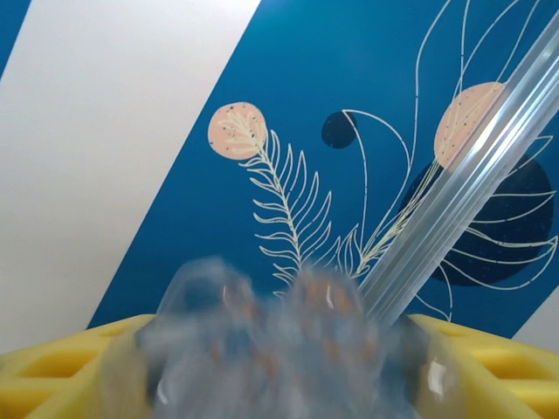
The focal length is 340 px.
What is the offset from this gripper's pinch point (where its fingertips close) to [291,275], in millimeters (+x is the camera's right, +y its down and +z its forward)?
(13, 37, 272)

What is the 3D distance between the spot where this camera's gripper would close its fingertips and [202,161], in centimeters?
21.8

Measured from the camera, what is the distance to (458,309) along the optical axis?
33.4 centimetres

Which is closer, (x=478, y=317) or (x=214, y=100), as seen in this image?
(x=214, y=100)

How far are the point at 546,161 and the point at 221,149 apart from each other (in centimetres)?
30.6

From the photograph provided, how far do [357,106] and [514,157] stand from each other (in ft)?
0.582

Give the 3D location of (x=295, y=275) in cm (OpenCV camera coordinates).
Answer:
(1.9, 7.1, 36.8)

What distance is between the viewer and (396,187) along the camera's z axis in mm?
363

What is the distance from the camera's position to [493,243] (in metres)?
0.332

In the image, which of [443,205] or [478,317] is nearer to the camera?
[478,317]

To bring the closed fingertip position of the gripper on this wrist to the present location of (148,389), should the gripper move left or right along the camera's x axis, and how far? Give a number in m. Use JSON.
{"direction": "left", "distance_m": 0.033}

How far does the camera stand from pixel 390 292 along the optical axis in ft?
1.270

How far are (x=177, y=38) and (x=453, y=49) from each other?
0.250 meters

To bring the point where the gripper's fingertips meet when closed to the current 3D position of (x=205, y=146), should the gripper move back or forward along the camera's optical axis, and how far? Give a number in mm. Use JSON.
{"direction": "forward", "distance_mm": 191}

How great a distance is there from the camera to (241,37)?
0.856 feet

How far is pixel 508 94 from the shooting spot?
13.84 inches

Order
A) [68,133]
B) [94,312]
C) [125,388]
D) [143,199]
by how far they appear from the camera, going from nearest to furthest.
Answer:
[125,388] < [68,133] < [143,199] < [94,312]

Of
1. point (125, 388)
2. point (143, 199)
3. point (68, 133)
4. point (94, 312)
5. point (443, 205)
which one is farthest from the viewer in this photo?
point (443, 205)

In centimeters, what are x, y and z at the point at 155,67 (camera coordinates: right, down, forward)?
(-9.0, -10.4, 25.1)

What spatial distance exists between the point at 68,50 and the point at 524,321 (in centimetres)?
40.7

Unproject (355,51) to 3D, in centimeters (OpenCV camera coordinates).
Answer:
(6.6, -13.5, 29.1)

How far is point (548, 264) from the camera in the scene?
288mm

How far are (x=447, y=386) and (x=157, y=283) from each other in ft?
0.965

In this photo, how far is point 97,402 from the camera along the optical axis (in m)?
0.061

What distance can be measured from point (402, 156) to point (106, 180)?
276mm

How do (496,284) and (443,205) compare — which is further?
(443,205)

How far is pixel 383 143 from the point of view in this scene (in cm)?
33.6
